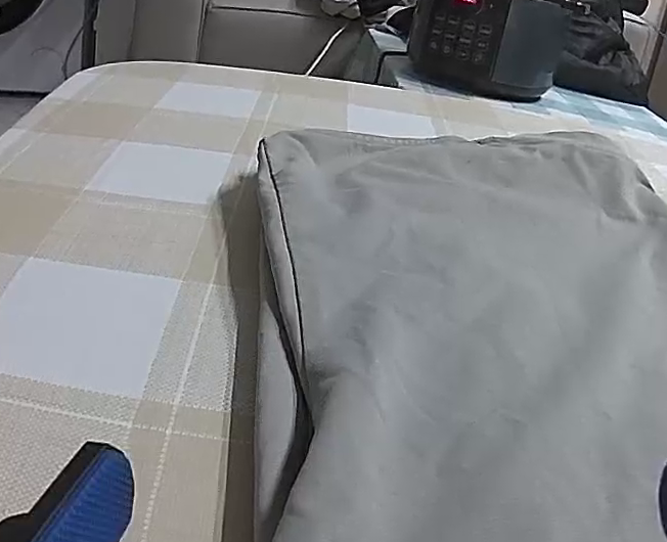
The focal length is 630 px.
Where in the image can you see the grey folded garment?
[483, 382]

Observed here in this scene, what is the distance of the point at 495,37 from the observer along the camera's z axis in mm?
1039

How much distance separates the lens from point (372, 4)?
5.227ft

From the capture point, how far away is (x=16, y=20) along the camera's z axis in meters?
1.680

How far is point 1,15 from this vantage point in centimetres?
167.1

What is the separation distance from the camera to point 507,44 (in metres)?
1.058
